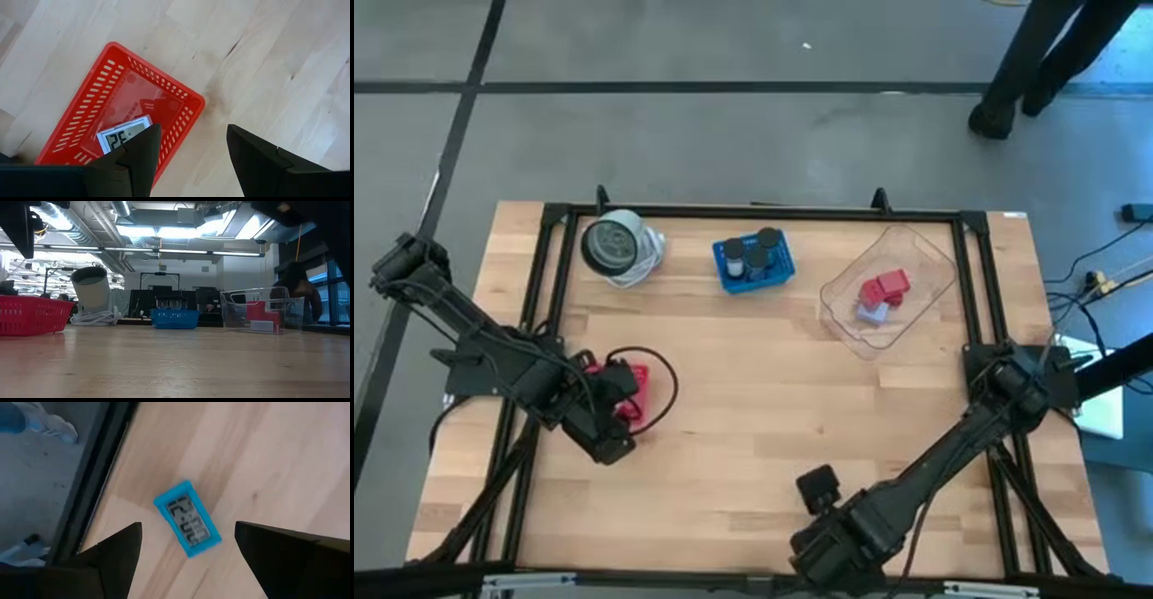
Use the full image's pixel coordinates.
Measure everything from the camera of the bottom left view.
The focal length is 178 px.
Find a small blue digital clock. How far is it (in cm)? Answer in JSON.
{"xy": [188, 518], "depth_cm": 15.3}
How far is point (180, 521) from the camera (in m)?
0.153
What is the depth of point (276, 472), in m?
0.158
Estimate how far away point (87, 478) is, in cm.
15.1
